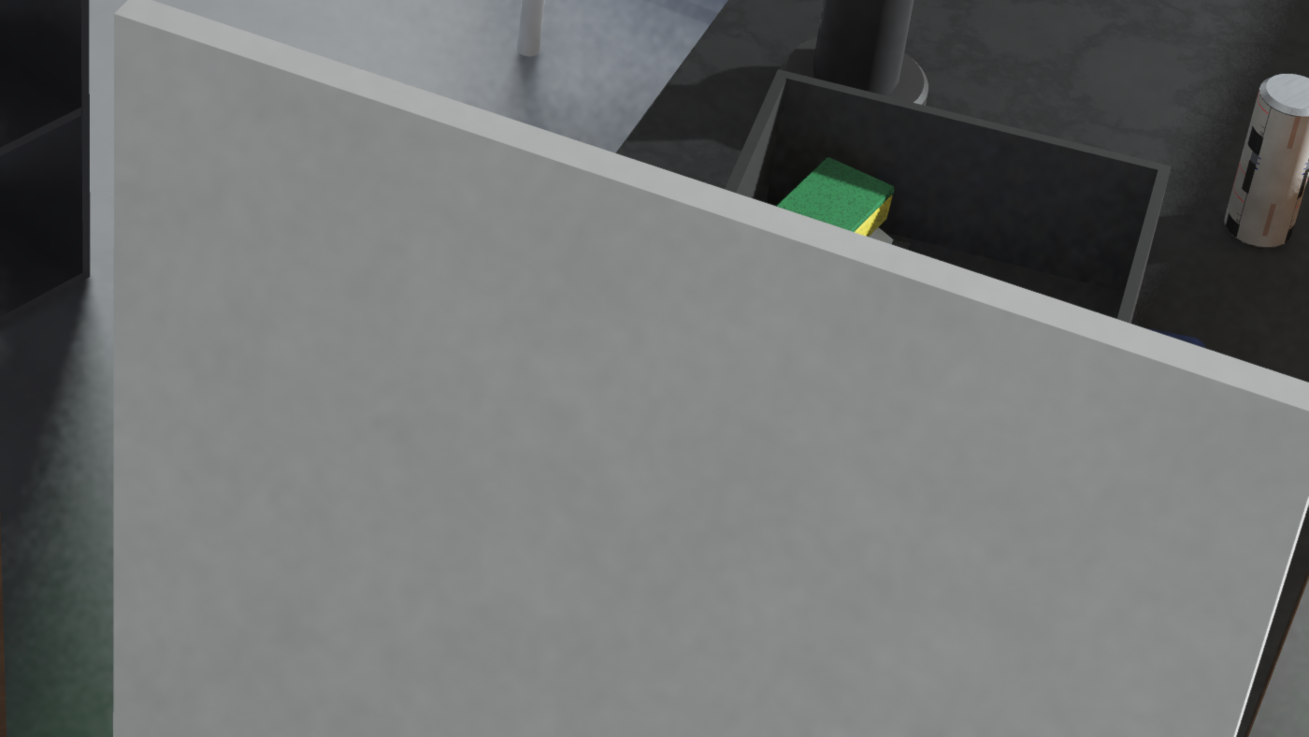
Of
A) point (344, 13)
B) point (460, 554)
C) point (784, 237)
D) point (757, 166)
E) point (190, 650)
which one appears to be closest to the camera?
point (784, 237)

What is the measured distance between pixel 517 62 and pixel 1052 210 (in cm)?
164.0

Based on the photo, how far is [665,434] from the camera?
170.4 centimetres

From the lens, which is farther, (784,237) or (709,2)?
(709,2)

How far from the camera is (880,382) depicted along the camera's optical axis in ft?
5.35

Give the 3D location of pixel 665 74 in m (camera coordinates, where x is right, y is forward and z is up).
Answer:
(0.013, 4.087, 0.356)

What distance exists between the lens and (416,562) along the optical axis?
1829mm

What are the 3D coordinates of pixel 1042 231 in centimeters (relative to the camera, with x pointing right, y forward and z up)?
(29.1, 253.5, 10.3)

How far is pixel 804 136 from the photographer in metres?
2.54

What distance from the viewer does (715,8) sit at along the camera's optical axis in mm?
4206

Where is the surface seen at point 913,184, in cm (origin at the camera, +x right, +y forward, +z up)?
(19.5, 254.1, 13.8)

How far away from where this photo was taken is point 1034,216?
2528mm

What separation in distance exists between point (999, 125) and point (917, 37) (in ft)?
1.01

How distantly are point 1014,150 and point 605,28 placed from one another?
1.70 meters

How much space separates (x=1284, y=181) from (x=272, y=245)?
1.08m

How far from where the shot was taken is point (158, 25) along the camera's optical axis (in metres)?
1.68

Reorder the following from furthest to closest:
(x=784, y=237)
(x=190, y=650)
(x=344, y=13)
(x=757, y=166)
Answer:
(x=344, y=13), (x=757, y=166), (x=190, y=650), (x=784, y=237)

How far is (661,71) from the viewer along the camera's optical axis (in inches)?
161.05

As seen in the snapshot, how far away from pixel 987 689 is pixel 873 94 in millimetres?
869

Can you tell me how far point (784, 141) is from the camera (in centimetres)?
254.8

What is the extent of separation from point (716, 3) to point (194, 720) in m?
2.36

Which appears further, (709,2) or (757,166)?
(709,2)
